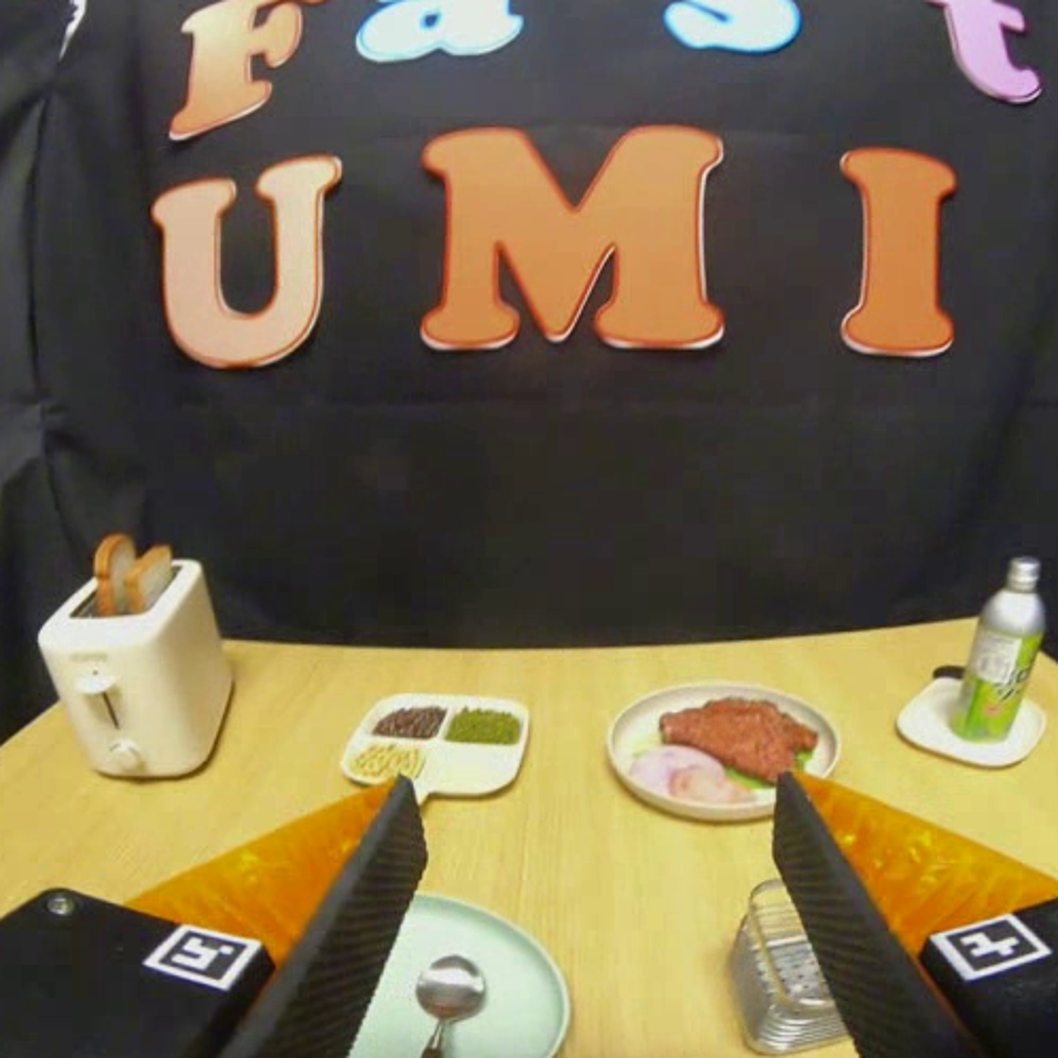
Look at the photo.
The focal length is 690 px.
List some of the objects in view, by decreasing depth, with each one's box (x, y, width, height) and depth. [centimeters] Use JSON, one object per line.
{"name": "orange letter", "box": [842, 148, 114, 208], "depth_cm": 77.2}
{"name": "orange letter", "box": [422, 127, 301, 223], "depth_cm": 73.5}
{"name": "orange letter", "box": [153, 155, 188, 214], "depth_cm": 73.0}
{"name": "white divided dish", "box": [609, 681, 231, 142], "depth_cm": 58.0}
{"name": "white coaster", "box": [897, 678, 150, 90], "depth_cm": 56.4}
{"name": "raw red meat", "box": [659, 698, 159, 84], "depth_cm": 53.7}
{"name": "white divided dish", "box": [339, 693, 193, 108], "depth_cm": 52.2}
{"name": "green bottle", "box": [952, 558, 95, 184], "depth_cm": 47.8}
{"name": "white toaster", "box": [38, 560, 195, 218], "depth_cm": 45.5}

